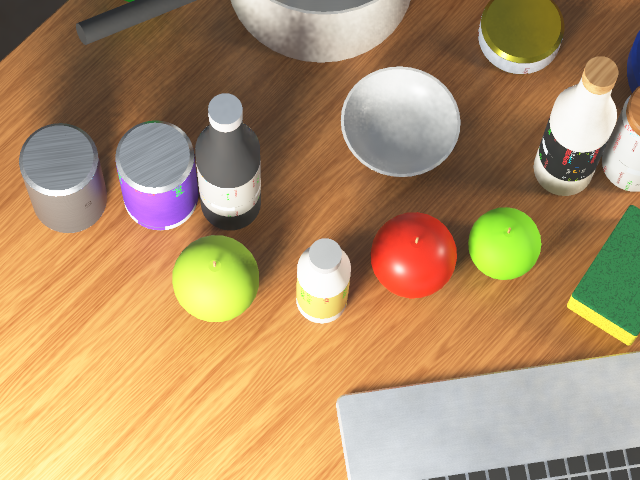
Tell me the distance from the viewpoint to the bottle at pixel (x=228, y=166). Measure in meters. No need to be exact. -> Looks like 1.7 meters.
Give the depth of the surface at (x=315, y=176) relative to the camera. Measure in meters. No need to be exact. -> The surface at (x=315, y=176) sits about 1.9 meters away.
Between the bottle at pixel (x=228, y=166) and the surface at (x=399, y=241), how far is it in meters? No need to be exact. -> Around 0.2 meters.
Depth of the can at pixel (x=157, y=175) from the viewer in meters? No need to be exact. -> Approximately 1.7 meters.
